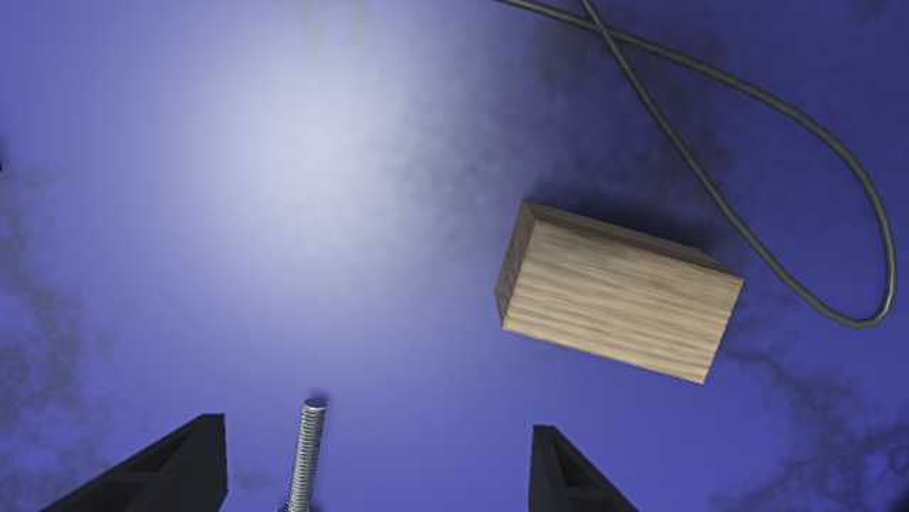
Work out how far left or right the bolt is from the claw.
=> 3.9 cm to the left
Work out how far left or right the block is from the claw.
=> 5.4 cm to the right
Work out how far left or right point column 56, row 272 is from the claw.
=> 11.8 cm to the left
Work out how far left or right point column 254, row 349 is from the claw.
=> 5.6 cm to the left
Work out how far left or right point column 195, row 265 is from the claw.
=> 7.3 cm to the left
